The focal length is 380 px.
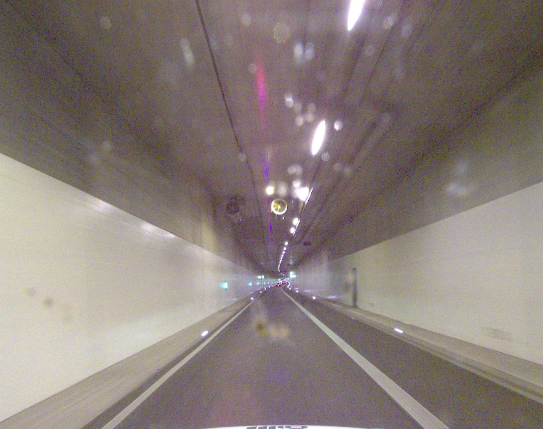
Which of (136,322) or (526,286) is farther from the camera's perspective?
(136,322)

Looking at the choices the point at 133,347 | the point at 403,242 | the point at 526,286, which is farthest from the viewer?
the point at 403,242

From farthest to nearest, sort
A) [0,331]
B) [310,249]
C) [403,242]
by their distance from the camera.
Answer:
[310,249] → [403,242] → [0,331]

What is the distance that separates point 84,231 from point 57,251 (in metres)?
0.86

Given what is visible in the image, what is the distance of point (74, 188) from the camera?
6.19 meters

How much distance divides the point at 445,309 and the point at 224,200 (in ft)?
43.5

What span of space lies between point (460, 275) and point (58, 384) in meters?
8.62

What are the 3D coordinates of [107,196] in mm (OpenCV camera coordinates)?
(-3101, -301, 7427)

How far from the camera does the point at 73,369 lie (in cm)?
545

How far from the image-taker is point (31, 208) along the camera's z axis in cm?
500

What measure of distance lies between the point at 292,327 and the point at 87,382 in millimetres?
8100

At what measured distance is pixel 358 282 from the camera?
2015 cm

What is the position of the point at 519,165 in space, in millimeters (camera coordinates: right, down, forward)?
(4413, -822, 7098)

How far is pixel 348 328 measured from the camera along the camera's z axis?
11.9m

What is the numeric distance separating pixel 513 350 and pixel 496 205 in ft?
9.13

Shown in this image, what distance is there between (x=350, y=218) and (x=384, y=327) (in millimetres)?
10846

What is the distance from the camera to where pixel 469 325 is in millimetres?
8571

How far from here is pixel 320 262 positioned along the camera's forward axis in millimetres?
36243

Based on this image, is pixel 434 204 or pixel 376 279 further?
pixel 376 279

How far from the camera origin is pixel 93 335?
6175 mm

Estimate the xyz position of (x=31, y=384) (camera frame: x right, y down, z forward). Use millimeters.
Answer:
(-3012, 2086, 4513)

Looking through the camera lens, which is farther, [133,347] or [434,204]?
[434,204]

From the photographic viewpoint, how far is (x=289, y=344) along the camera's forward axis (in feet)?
30.2
